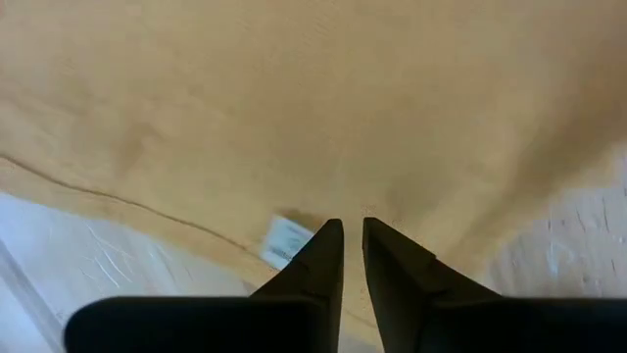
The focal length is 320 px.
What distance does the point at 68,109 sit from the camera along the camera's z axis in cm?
13.5

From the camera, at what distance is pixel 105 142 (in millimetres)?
138

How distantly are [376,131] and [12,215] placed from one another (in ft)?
0.580

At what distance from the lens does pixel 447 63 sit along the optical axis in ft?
0.383

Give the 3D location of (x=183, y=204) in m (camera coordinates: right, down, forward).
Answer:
(-0.059, 0.011, 0.142)

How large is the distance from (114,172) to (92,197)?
0.018 metres

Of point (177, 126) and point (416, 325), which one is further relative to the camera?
point (177, 126)

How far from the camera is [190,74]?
0.126 metres

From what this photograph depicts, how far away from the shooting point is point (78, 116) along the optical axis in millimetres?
136

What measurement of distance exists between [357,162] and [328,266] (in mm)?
67

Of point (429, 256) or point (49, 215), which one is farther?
point (49, 215)

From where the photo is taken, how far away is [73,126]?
0.137 meters

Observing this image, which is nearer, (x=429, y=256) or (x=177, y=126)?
(x=429, y=256)

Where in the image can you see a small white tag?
(285,241)

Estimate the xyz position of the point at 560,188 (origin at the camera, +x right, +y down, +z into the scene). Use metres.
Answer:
(0.097, 0.003, 0.124)

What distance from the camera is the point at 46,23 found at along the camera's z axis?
4.99 inches

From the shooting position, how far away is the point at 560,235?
129 mm

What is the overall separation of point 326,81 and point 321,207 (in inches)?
2.03
